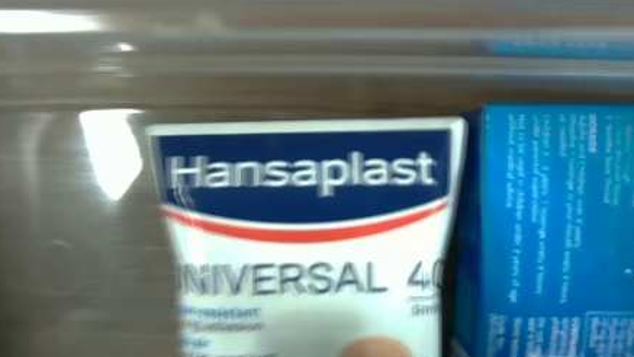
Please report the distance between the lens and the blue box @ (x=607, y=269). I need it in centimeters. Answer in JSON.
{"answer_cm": 11.8}

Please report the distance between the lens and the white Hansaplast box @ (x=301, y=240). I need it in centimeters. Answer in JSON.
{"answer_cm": 12.0}

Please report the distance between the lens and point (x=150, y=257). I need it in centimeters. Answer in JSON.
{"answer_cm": 16.7}

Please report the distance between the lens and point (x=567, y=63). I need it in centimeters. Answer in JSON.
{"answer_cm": 15.3}

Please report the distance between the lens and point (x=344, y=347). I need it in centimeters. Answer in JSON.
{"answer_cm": 12.2}

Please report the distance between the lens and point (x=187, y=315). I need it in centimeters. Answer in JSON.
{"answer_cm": 12.5}

